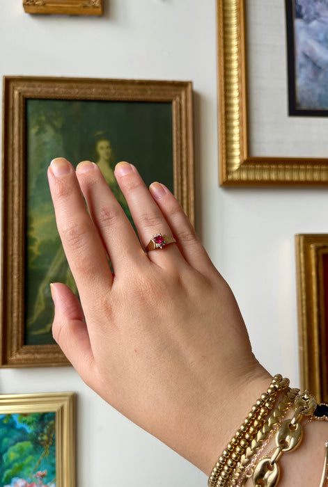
The camera depth at the ruby ring @ (159,242) is 36.0 cm.
